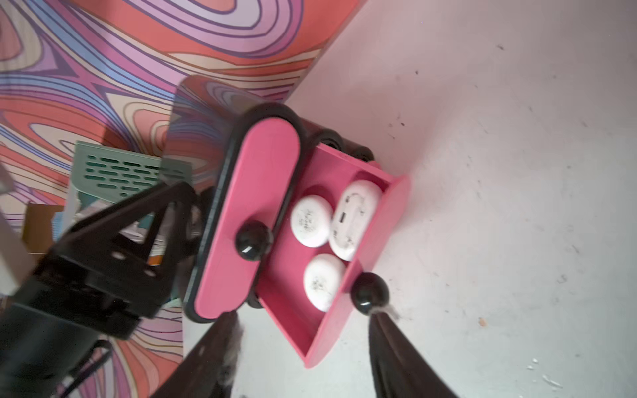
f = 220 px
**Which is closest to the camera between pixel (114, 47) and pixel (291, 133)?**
Pixel (291, 133)

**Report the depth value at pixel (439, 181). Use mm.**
Approx. 228 millimetres

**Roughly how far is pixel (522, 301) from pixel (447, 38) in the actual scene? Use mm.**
Approx. 244 millimetres

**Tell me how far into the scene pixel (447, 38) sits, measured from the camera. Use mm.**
Approx. 237 millimetres

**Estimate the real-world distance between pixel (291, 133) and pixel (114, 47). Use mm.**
Approx. 351 millimetres

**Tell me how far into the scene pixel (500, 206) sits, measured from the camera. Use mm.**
Approx. 193 millimetres

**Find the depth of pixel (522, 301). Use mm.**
Approx. 178 millimetres

